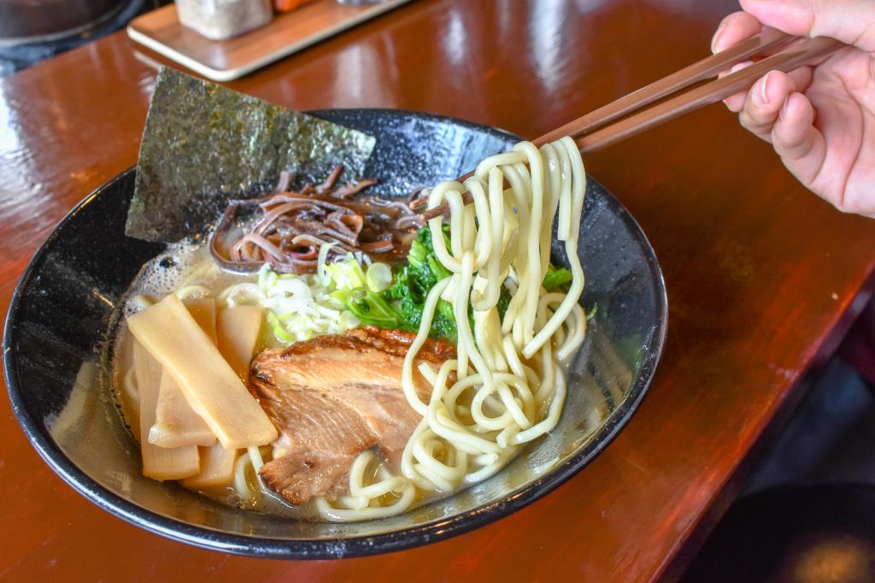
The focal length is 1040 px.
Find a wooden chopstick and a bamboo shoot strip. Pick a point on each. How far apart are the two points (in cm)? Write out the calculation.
Wooden chopstick: pixel (676, 106), depth ≈ 33.8 cm
Bamboo shoot strip: pixel (202, 373), depth ≈ 34.5 cm
Gap in the image plane ≈ 17.8 cm
Depth gap = 34.5 − 33.8 = 0.7 cm
Total distance = √(gap in the image plane² + depth gap²) = √(17.8² + 0.7²) = 17.8 cm
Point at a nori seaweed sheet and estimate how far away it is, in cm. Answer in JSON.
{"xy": [225, 155], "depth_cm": 43.4}
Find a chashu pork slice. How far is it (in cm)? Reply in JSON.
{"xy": [337, 405], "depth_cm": 35.4}
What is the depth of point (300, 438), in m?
0.34
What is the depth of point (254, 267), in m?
0.42
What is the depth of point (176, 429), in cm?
33.1
